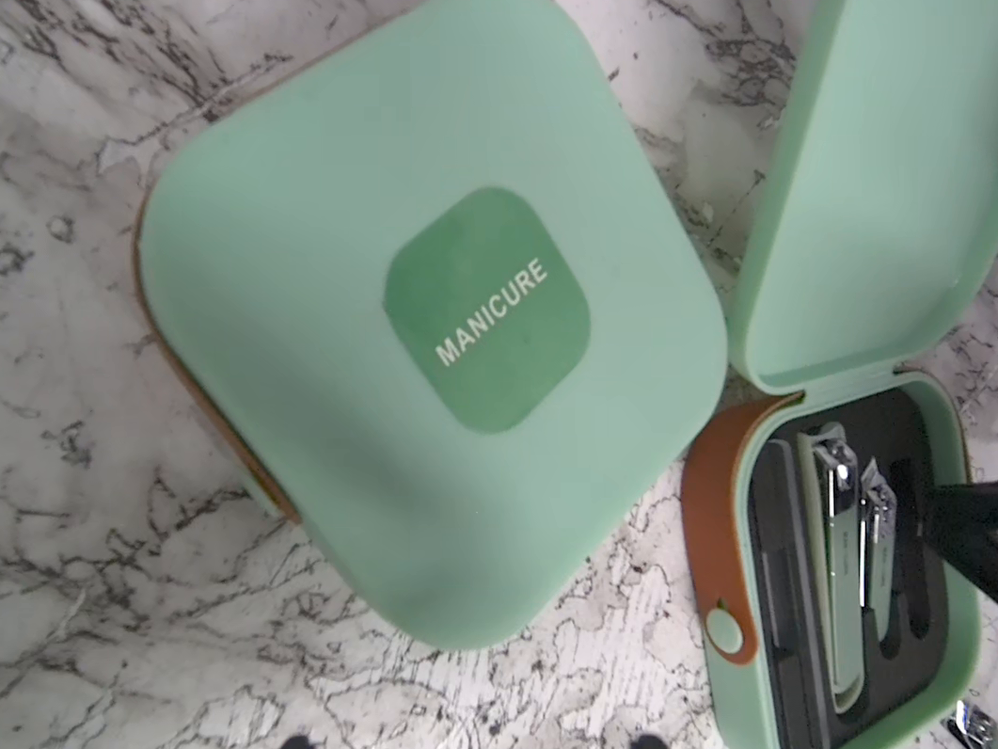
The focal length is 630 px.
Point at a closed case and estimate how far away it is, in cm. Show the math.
Pixel: (431, 314)
Edges: (302, 73), (594, 549)
Apparent span = sqrt((594 - 302)**2 + (549 - 73)**2) = 558 px
Physical span ~ 10.2 cm
Distance from the camera = focal length * physical span / apparent span = 630 * 10.2 / 558 = 11.5 cm
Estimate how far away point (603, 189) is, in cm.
13.4
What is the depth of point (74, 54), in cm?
11.9
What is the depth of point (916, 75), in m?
0.138
